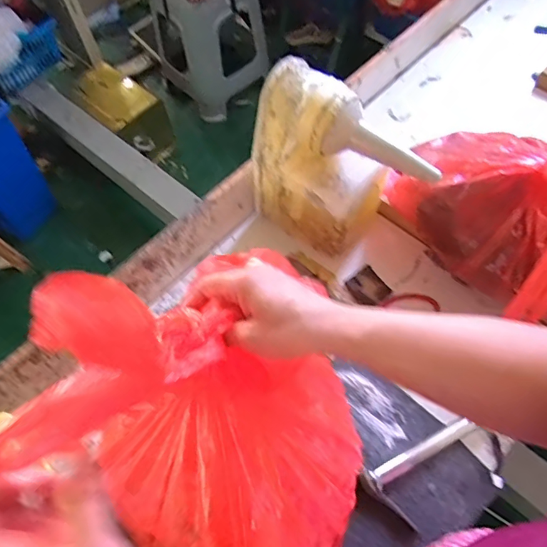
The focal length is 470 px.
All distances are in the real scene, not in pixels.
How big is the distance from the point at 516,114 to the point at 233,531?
2.926ft

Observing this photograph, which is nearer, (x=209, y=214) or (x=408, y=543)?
(x=408, y=543)

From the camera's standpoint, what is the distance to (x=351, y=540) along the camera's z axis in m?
0.56

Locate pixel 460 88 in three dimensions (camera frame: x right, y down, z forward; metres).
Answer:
(0.358, -0.352, 0.929)

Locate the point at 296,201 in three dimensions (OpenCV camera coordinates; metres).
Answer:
(0.035, -0.107, 0.724)

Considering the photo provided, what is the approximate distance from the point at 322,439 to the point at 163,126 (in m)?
1.48

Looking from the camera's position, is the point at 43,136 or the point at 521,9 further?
the point at 43,136

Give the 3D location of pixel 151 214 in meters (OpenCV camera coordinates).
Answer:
(-0.387, -0.183, 1.508)

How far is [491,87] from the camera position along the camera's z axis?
917 mm

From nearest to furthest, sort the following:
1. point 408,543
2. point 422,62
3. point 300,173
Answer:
point 408,543 → point 300,173 → point 422,62

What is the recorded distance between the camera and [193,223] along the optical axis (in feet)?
2.41

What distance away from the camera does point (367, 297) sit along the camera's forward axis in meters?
0.74

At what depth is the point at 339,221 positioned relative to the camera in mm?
689

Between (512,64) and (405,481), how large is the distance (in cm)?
79.1

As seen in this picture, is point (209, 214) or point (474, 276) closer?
point (474, 276)

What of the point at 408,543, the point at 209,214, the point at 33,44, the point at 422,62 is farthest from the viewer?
the point at 33,44

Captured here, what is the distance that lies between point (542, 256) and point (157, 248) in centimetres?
52.1

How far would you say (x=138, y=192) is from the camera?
148.3cm

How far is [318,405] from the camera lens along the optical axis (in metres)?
0.49

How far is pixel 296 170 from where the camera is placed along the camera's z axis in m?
0.68

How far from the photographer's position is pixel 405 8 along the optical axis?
1.79m

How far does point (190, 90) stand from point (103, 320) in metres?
1.81

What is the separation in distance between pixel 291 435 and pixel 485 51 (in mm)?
880
